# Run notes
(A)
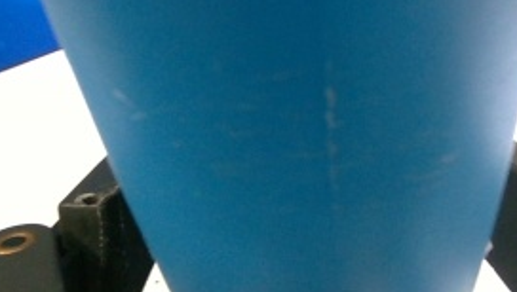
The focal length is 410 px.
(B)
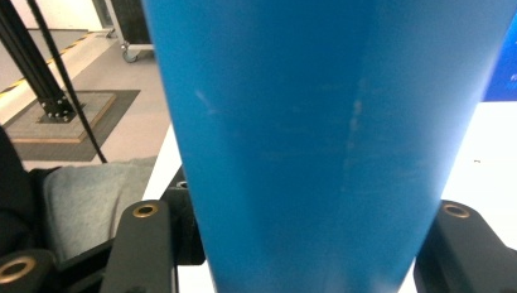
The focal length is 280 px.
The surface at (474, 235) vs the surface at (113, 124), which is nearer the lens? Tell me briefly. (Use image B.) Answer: I'd say the surface at (474, 235).
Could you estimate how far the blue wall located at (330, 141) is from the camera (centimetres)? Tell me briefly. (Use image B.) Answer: Around 4.2 centimeters.
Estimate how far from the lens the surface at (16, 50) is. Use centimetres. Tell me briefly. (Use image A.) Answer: 30.7 centimeters.
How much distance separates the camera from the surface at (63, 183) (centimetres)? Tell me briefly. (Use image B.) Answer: That's 31.1 centimeters.
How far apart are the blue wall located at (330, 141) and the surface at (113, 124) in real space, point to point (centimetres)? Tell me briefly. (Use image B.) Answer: I get 143.6 centimeters.
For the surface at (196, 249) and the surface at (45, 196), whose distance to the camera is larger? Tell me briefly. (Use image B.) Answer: the surface at (45, 196)
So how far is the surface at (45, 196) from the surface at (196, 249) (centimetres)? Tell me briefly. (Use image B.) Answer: 30.3 centimeters or so.
